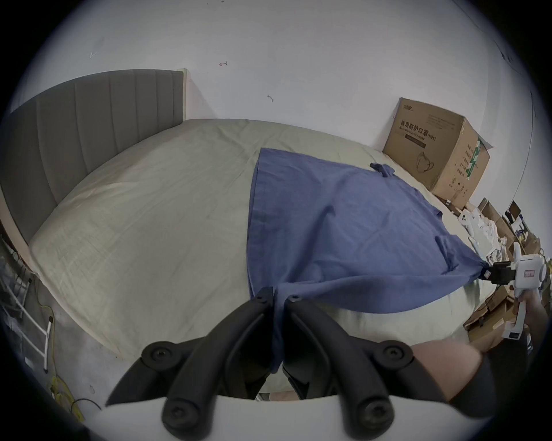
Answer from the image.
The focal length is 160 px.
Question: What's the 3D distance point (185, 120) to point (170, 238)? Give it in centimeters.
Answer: 109.9 cm

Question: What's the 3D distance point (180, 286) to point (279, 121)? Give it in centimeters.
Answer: 110.5 cm

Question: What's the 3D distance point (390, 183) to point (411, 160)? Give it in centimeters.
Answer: 59.7 cm

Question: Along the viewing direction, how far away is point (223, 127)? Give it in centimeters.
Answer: 68.7 cm

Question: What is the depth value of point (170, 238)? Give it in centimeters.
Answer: 19.1 cm

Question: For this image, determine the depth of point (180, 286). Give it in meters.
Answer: 0.148 m

